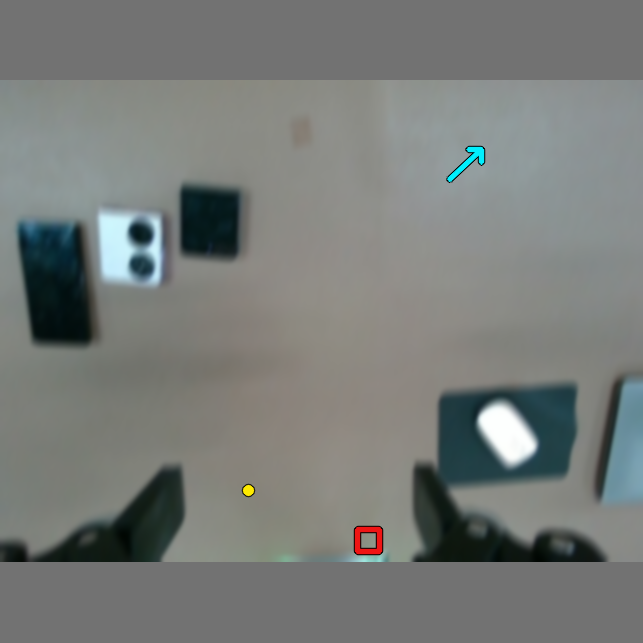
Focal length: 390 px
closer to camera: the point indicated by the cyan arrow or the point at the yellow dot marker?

point indicated by the cyan arrow

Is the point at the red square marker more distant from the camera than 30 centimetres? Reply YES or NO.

YES.

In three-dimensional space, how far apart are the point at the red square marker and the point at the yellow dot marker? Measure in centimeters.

21.4

